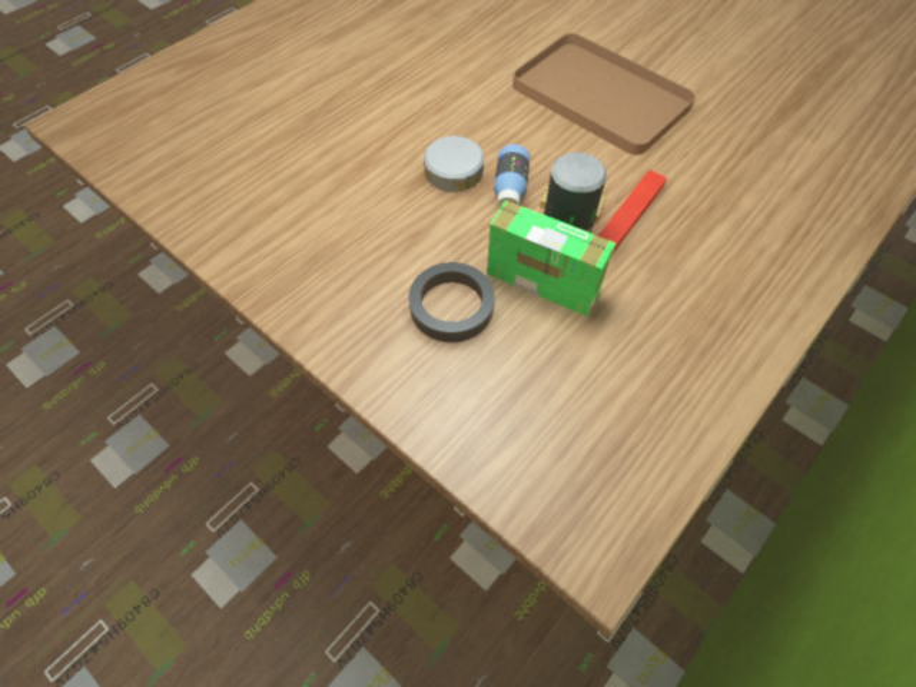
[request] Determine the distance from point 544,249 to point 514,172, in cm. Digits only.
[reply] 18
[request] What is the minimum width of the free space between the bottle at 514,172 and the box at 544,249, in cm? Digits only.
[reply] 6
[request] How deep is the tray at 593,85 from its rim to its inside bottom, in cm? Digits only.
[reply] 2
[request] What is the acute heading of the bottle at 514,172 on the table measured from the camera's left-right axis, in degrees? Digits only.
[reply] 82
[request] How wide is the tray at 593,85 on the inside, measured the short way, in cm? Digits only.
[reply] 16
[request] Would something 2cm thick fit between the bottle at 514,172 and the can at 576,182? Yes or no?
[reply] yes
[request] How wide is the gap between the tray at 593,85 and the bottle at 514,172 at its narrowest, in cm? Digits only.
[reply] 13
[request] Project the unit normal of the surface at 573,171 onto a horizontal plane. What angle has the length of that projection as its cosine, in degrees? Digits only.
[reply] 90
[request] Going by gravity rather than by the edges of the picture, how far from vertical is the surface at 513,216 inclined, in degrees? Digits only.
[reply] 90
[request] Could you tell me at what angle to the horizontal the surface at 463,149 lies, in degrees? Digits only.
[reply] 0
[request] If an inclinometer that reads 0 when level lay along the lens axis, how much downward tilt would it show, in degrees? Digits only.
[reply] 58
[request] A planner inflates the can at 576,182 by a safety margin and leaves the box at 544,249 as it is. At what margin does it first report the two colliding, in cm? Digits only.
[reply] 3
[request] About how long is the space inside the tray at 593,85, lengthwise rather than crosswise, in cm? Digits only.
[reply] 25
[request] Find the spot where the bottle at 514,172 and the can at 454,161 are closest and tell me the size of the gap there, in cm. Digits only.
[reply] 2
